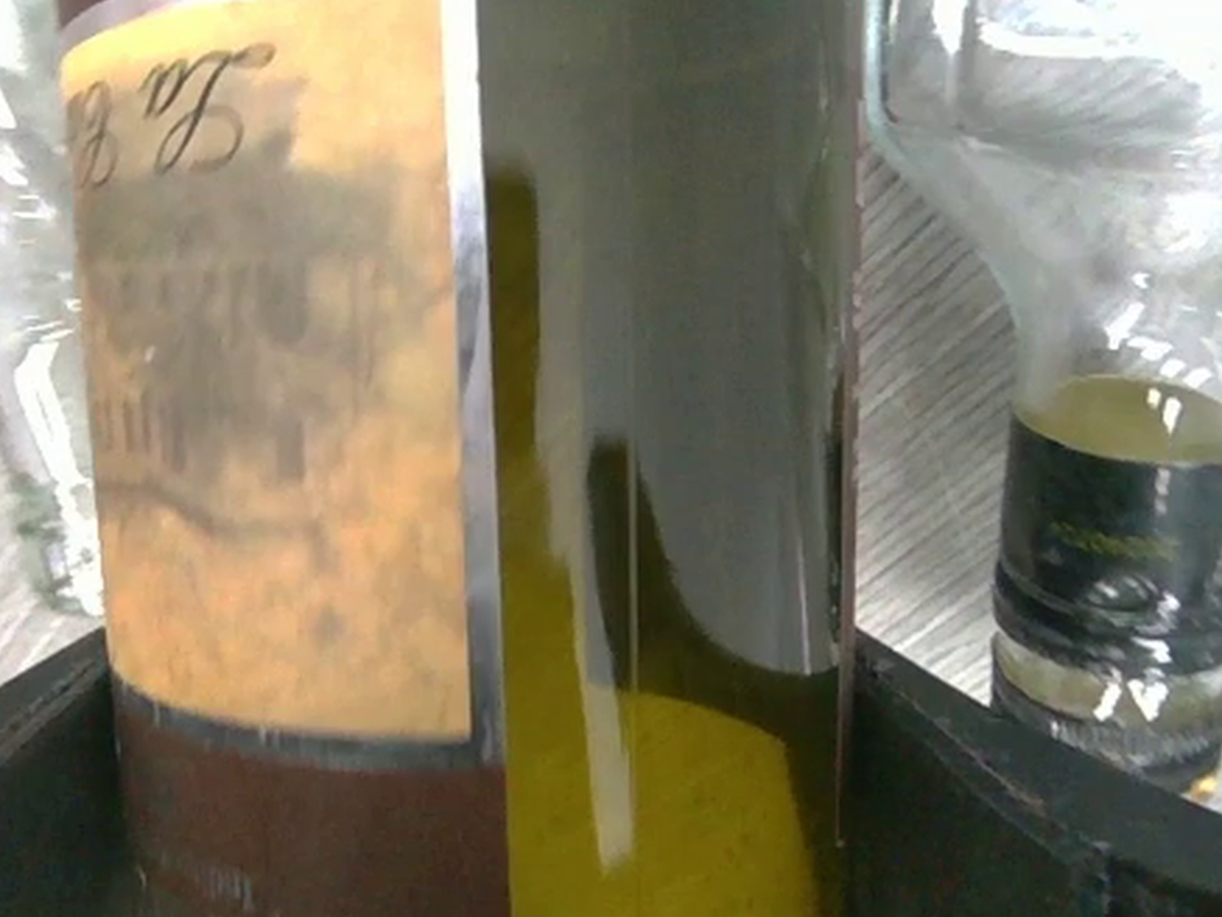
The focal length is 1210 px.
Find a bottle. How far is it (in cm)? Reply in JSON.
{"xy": [457, 37], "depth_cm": 9.7}
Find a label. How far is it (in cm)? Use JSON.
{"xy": [269, 71], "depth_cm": 10.0}
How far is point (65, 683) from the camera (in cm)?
12.1
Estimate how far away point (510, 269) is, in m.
0.10
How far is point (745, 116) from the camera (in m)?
0.10
